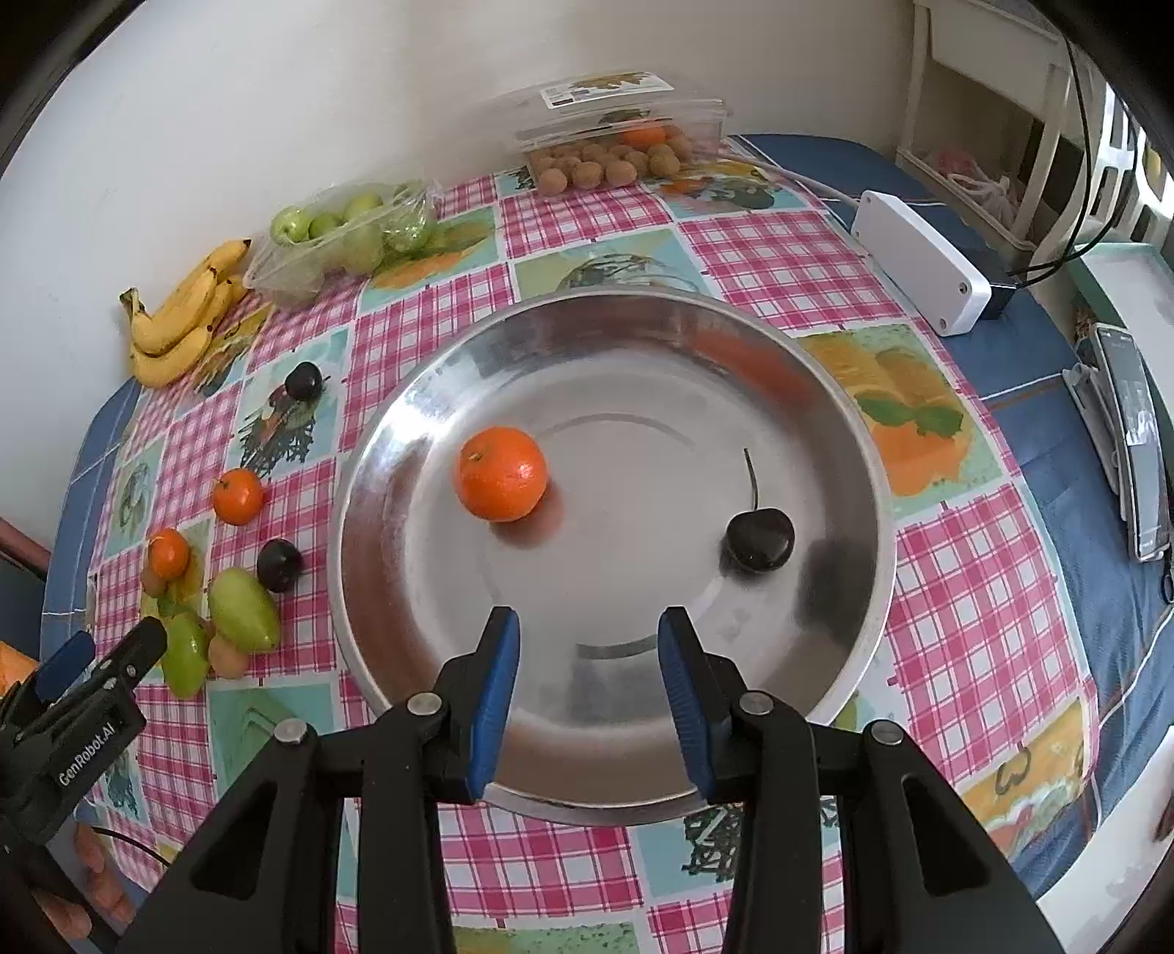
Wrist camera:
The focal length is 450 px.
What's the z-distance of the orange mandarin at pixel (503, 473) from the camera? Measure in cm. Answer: 17.8
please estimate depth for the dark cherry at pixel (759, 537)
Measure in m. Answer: 0.163
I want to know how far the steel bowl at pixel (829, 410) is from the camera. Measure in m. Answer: 0.171
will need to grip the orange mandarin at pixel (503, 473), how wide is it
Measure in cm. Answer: 4.1
